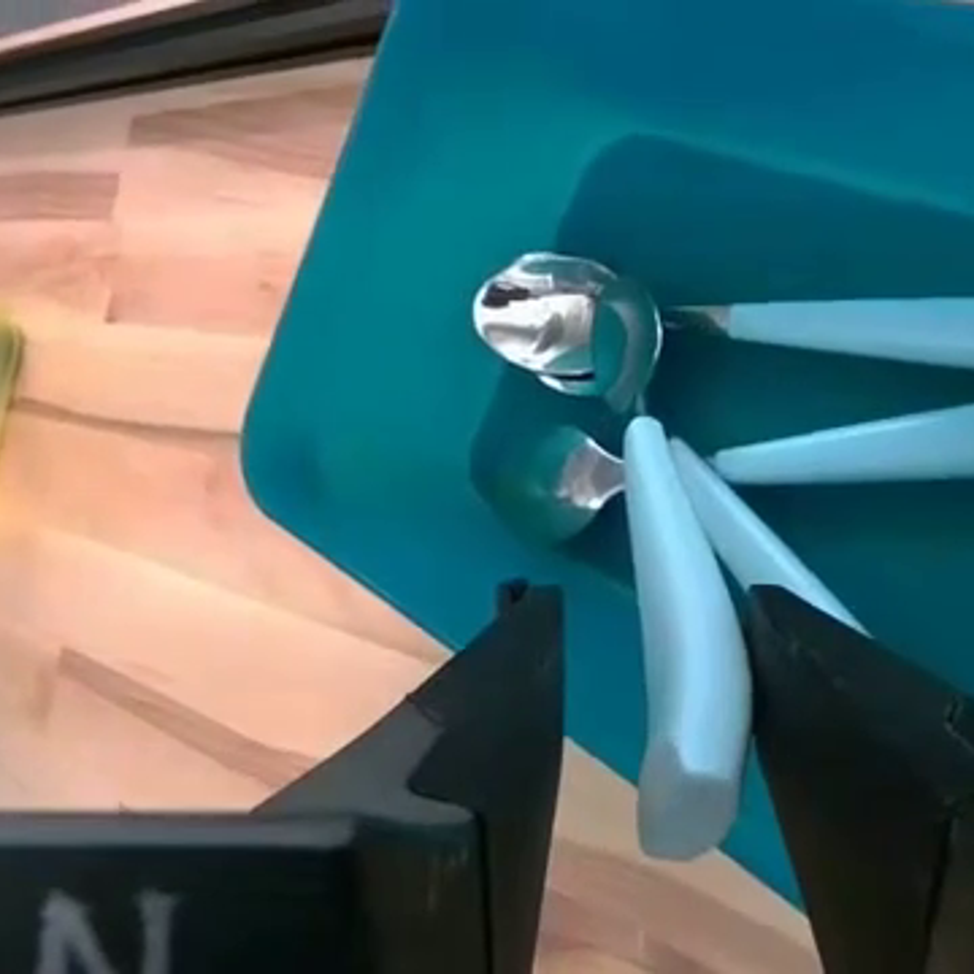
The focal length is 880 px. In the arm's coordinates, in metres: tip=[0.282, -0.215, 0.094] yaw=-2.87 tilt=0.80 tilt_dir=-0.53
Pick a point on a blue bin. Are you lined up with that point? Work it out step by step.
Blue bin: pixel (821, 147)
Spot straight below the gripper: (675, 629)
Gap right in the image ≈ -0.005 m (measured in the arm's xy plane; from this camera angle, the point appears right of the landing spot)
Gap up in the image ≈ 0.102 m
Image right, in the arm's axes = (cos(yaw), sin(yaw)) = (cos(-2.87), sin(-2.87)) = (-0.963, -0.268)
Image up, in the arm's axes = (-sin(yaw), cos(yaw)) = (0.268, -0.963)
Move = gap right × image right + gap up × image up = -0.005 × (-0.963, -0.268) + 0.102 × (0.268, -0.963) = (0.032, -0.097) m
New position = tip + move = (0.282, -0.215) + (0.032, -0.097) = (0.314, -0.312) m
Length of the move = √(0.032² + (-0.097)²) = 0.102 m
Lined up (within 0.02 m)? 0.102 ≥ 0.02, so no
